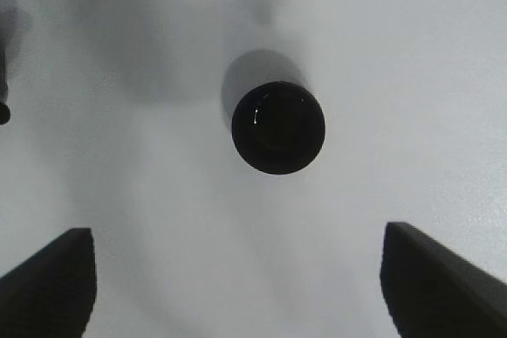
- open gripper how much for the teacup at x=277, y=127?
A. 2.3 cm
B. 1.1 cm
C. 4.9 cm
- C. 4.9 cm
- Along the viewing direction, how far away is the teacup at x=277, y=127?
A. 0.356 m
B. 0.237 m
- B. 0.237 m
